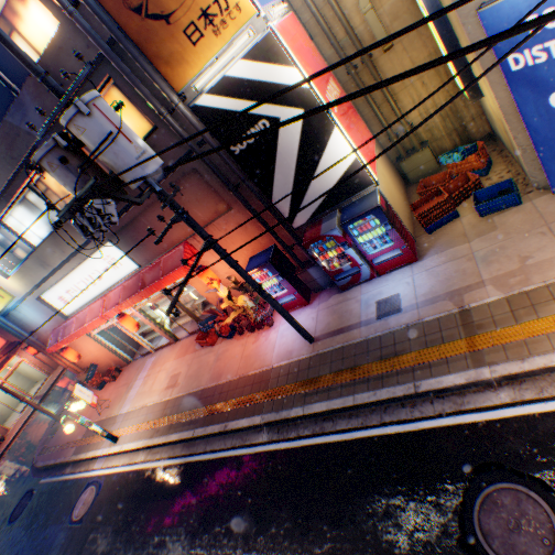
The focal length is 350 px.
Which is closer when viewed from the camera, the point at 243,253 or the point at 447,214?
the point at 447,214

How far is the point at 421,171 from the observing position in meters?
11.8

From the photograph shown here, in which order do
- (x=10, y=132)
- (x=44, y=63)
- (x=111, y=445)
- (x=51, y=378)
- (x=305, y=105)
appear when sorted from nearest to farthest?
(x=305, y=105)
(x=44, y=63)
(x=10, y=132)
(x=111, y=445)
(x=51, y=378)

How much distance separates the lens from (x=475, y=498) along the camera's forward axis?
18.5 feet

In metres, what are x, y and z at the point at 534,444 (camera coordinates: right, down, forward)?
(3.88, 2.50, 5.57)

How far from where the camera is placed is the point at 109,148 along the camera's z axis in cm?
597

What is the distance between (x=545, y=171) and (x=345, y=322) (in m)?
5.72

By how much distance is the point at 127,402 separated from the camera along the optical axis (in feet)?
50.4

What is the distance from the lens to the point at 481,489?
5.64 m

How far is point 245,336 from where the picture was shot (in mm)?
12695

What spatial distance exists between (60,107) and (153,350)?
41.8 ft

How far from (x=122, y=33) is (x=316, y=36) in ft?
17.9

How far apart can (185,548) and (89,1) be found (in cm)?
1236

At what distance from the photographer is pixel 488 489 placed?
559 cm

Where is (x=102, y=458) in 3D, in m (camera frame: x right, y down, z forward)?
(-6.72, 6.91, 13.87)

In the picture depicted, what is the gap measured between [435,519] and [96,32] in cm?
1173

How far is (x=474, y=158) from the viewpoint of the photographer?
9.71 m

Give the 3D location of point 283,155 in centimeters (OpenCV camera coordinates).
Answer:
(15, -313, 883)

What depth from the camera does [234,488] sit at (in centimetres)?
877

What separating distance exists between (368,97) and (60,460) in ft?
62.6

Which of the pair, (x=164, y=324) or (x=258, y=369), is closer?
(x=258, y=369)

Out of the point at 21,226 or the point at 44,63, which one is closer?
the point at 44,63

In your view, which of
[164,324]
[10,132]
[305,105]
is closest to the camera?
[305,105]
